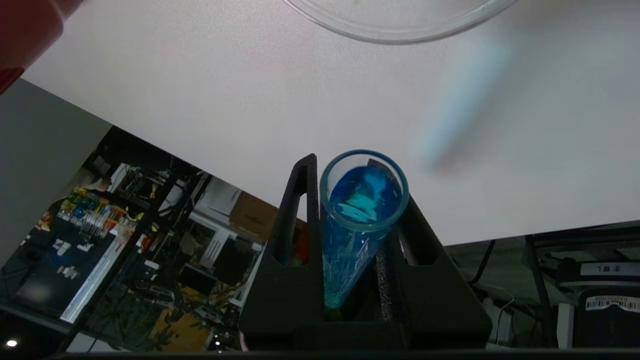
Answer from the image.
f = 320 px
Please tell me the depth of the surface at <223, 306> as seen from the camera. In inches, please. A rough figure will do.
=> 108 in
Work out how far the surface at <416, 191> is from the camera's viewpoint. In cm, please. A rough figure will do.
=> 27 cm
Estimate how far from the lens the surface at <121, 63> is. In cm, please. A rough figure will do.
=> 28 cm
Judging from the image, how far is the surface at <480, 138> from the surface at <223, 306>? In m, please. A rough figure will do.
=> 2.92 m
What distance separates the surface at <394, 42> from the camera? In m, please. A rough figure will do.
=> 0.10 m
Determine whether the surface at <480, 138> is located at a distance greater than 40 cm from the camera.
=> Nope
